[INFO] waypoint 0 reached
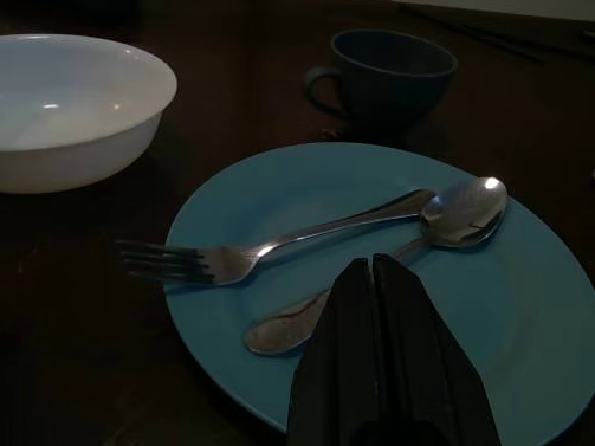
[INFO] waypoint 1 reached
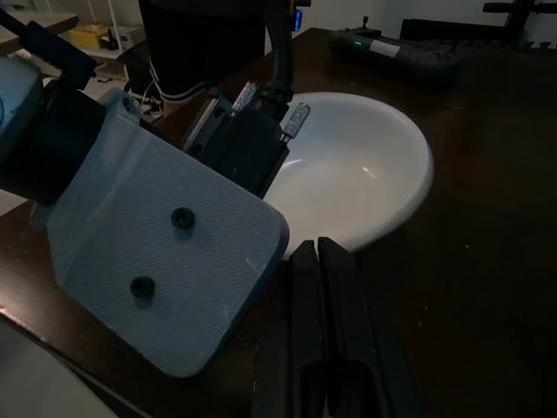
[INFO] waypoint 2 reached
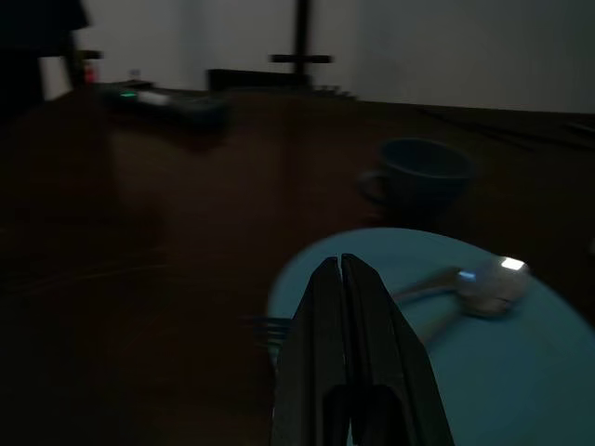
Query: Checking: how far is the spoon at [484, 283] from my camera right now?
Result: about 11.1in
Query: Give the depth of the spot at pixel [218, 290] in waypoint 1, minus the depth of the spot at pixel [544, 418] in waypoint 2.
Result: -4.7in
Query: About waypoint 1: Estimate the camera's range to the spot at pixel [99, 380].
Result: about 7.5in
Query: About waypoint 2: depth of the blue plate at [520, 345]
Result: about 9.9in
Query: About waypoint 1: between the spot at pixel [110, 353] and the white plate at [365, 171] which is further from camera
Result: the white plate at [365, 171]
